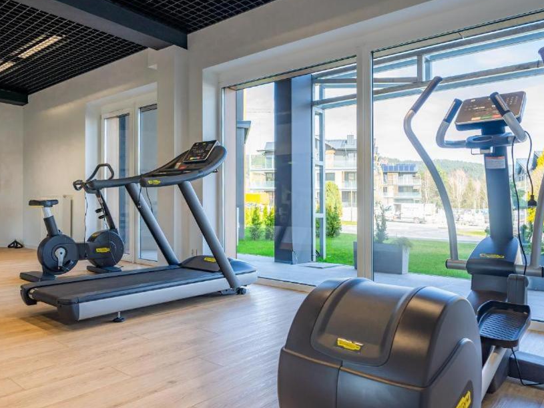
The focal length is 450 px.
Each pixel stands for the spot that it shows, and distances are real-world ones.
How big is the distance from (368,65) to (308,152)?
1.08 m

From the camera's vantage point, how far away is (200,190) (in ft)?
16.5

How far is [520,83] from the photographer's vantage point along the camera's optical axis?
10.4 ft

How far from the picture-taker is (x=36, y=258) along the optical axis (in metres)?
6.44

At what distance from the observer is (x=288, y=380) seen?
4.50 ft

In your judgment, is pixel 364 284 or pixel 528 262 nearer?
pixel 364 284

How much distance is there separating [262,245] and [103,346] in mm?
2616

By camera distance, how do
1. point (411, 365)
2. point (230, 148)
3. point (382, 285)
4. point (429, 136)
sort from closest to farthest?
point (411, 365) → point (382, 285) → point (429, 136) → point (230, 148)

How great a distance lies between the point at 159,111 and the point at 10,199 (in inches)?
182

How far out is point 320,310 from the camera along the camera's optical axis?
4.59ft

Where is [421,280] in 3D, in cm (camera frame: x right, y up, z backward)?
(127, -65, -385)

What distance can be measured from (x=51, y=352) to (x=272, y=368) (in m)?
1.27

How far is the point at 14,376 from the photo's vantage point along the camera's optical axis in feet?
7.07

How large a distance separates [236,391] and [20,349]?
1.39m

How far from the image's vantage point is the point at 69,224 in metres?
7.01

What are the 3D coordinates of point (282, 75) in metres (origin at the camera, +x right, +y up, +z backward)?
(0.10, 1.33, -4.61)

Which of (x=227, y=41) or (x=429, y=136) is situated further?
(x=227, y=41)

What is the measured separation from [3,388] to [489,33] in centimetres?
369

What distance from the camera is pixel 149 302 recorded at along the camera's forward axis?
3314 millimetres

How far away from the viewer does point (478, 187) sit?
3410 mm

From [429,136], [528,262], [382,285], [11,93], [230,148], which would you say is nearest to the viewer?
[382,285]

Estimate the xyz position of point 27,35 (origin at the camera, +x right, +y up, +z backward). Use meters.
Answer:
(-2.85, 1.96, -5.10)

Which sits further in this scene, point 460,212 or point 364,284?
point 460,212
